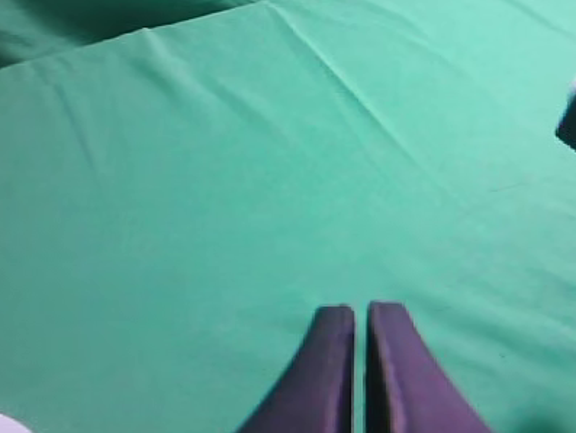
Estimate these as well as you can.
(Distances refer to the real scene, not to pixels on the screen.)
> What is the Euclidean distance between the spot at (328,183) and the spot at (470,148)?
12.0 cm
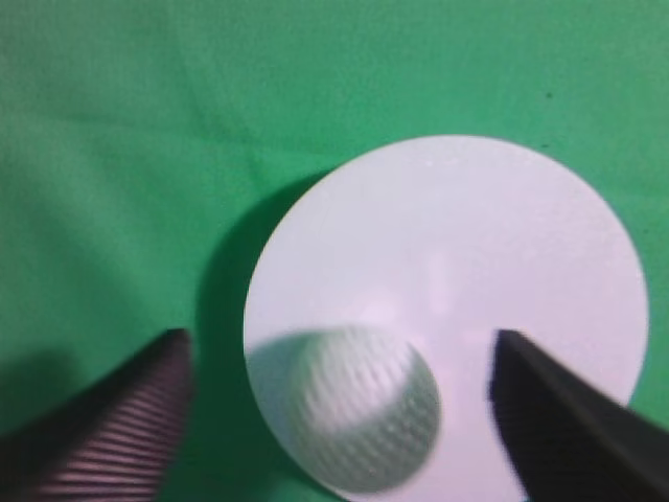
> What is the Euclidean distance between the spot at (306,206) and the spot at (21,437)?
10.1 cm
